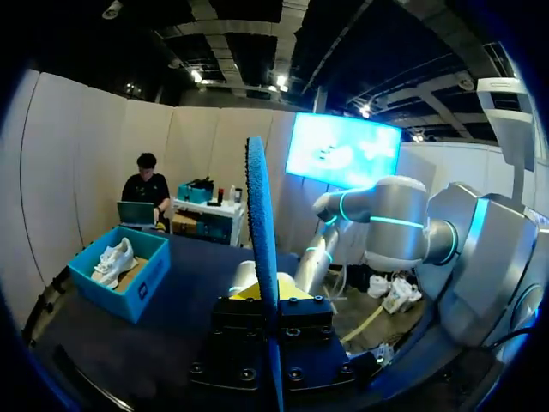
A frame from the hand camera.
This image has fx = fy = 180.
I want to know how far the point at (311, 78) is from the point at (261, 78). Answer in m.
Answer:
1.51 m.
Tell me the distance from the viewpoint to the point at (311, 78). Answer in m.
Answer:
3.97 m.
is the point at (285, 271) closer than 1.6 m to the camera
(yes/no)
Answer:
Yes.
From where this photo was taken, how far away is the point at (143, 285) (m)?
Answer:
0.45 m.
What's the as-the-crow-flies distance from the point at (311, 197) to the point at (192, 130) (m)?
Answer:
1.92 m.
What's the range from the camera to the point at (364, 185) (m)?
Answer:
1.43 m.
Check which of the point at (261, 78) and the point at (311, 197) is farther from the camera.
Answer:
The point at (261, 78).
